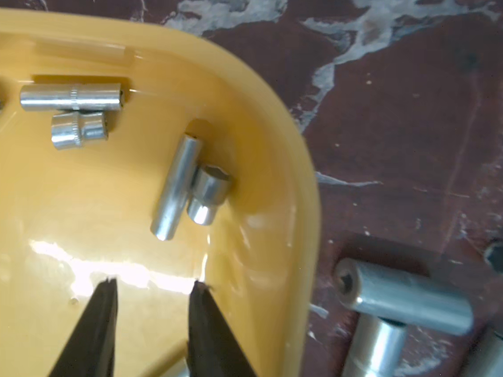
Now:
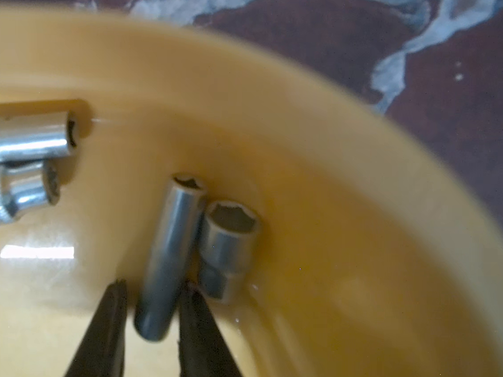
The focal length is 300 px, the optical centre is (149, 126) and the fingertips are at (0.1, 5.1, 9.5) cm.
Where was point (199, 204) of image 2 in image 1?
[198, 152]
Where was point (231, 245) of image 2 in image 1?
[213, 188]
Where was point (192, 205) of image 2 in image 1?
[194, 151]
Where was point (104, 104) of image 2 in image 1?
[143, 79]
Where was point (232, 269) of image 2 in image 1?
[212, 202]
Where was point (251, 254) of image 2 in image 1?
[225, 193]
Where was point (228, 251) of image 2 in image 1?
[211, 190]
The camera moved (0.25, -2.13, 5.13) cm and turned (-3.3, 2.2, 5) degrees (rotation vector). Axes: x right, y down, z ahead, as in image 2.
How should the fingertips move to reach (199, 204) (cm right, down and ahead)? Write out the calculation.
Match in image 1: (198, 152)
Lens distortion: small
Without the rotation = (198, 152) rotated by (3.3, -2.2, -5) degrees = (187, 131)
Shift in y = 131 − 204 = -73 px
Pixels from centre = 131 − 126 = 5 px
Depth = (focal length × move down − pixels from centre × move ahead) ÷ shift = (300 × (-2.13) − 5 × 5.13) ÷ (-73) = (-639 − 25.65) ÷ (-73) = -664.65 ÷ (-73) = 9.1 cm
Right of the camera ≈ 1.5 cm
Down from the camera ≈ 2.2 cm
Offset = (right, down, depth) − fingertips = (1.5, 2.2, 9.1) − (0.1, 5.1, 9.5) = (1.4, -2.9, -0.4) cm
Is that point where the fingertips would close? no
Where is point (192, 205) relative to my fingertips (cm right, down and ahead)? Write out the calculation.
Match in image 1: (194, 151)
Lens distortion: small
Without the rotation = (194, 151) rotated by (3.3, -2.2, -5) degrees = (183, 130)
Shift in y = 130 − 205 = -75 px
Pixels from centre = 130 − 126 = 4 px
Depth = (focal length × move down − pixels from centre × move ahead) ÷ shift = (300 × (-2.13) − 4 × 5.13) ÷ (-75) = (-639 − 20.52) ÷ (-75) = -659.52 ÷ (-75) = 8.8 cm
Right of the camera = (x − centre x) × depth ÷ focal length = (192 − 149) × 8.8 ÷ 300 = 1.3 cm
Down from the camera = (y − centre y) × depth ÷ focal length = (205 − 126) × 8.8 ÷ 300 = 2.3 cm
Offset = (right, down, depth) − fingertips = (1.3, 2.3, 8.8) − (0.1, 5.1, 9.5) = (1.2, -2.8, -0.7) cm
Is that point where the fingertips would close? no
